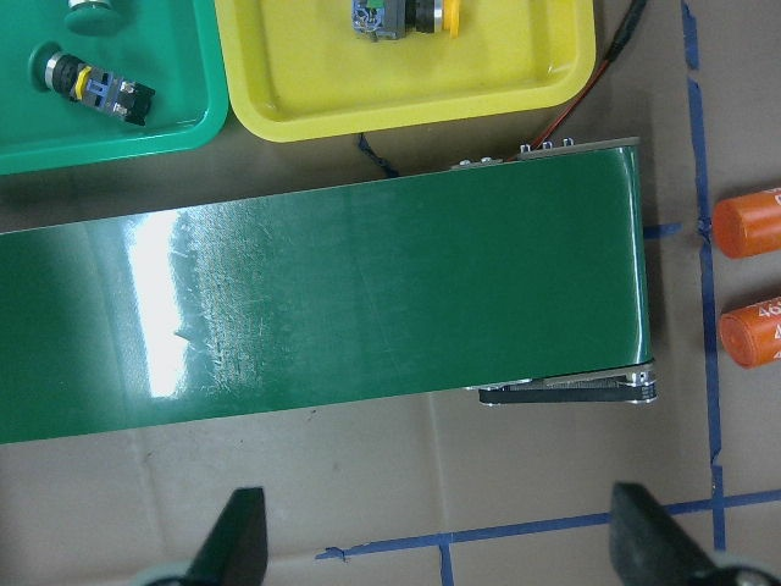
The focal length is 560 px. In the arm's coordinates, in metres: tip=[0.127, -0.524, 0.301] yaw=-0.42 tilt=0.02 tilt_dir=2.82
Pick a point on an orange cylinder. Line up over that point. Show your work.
Orange cylinder: at (747, 220)
Spot straight below the gripper: (419, 345)
Error right in the picture ≈ 0.252 m
Error up in the picture ≈ 0.082 m
Picture right, in the arm's axes = (cos(yaw), sin(yaw)) = (cos(-0.42), sin(-0.42)) = (0.913, -0.408)
Picture up, in the arm's axes = (-sin(yaw), cos(yaw)) = (0.408, 0.913)
Move = error right × picture right + error up × picture up = 0.252 × (0.913, -0.408) + 0.082 × (0.408, 0.913) = (0.264, -0.028) m
Target = tip + move = (0.127, -0.524) + (0.264, -0.028) = (0.391, -0.552) m
Distance to move = √(0.264² + (-0.028)²) = 0.265 m
Lined up before the move (within 0.02 m)? 0.265 ≥ 0.02, so no
